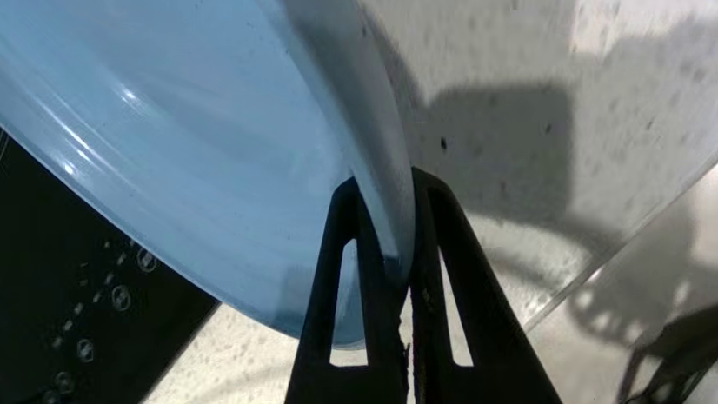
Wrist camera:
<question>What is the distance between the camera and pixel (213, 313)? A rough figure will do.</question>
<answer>27 centimetres</answer>
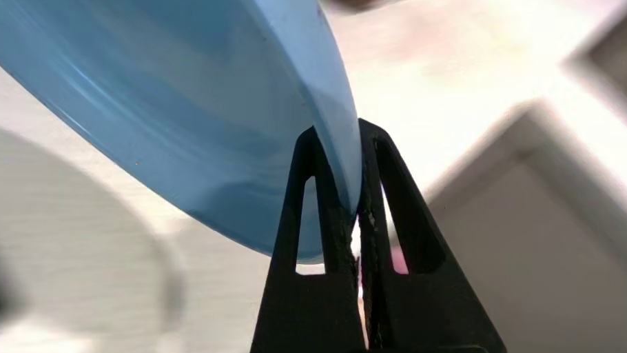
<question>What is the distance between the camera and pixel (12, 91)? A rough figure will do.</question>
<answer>31 centimetres</answer>
